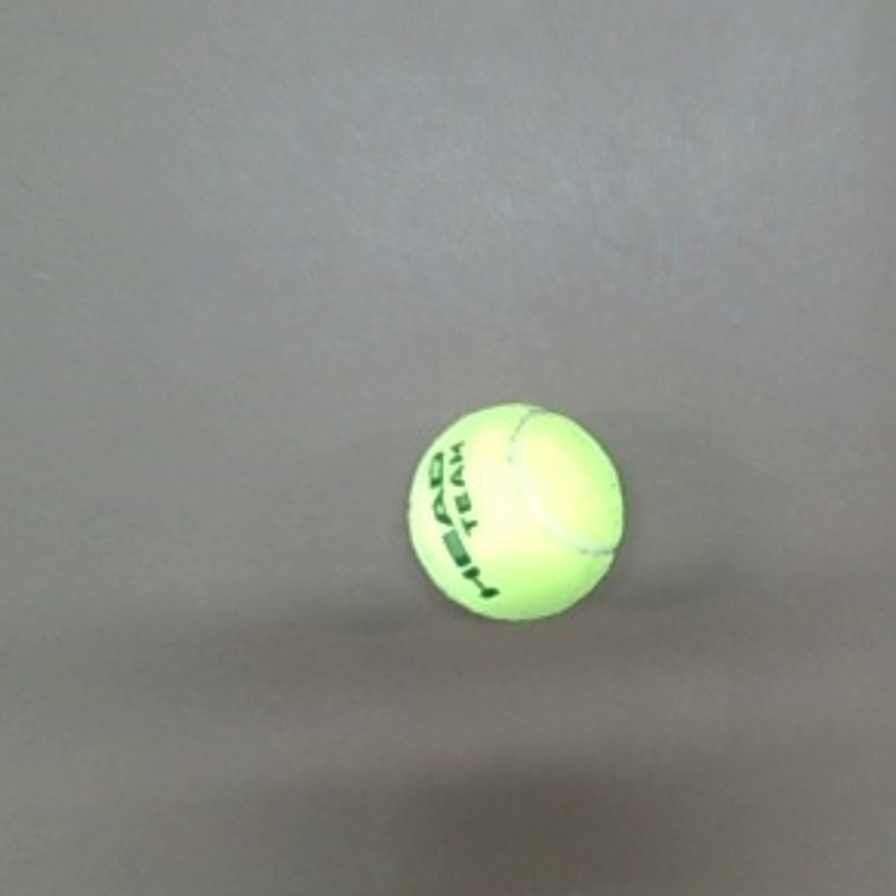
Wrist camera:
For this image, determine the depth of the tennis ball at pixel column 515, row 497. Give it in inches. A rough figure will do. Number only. 13
